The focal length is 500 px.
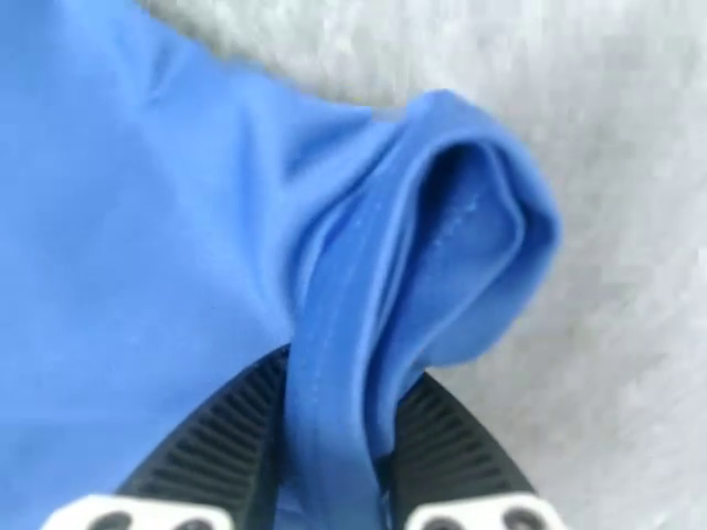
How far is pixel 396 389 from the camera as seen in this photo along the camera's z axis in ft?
0.368

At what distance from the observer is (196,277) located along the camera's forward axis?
0.453 ft

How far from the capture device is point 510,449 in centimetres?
18.6

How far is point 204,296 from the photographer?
0.139 metres

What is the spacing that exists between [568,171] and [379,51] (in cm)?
7.0

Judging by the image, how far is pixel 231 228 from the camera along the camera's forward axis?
0.438ft

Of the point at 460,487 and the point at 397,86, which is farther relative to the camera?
the point at 397,86

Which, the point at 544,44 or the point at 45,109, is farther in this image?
the point at 544,44

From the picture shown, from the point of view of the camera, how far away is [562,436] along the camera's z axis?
189mm

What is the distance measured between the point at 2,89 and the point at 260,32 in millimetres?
61

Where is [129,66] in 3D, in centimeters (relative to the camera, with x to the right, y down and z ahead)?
(-5.6, -4.7, 11.9)

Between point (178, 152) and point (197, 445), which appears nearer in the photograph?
point (197, 445)

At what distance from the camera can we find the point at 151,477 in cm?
8.0

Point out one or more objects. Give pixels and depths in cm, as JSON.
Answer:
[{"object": "blue shirt", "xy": [167, 221], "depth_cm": 13.4}]

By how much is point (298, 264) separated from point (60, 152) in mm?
65

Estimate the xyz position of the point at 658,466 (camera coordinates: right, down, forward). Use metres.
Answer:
(0.123, 0.084, 0.208)

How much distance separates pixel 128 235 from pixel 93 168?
1.9 centimetres

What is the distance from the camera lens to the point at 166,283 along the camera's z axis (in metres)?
0.138
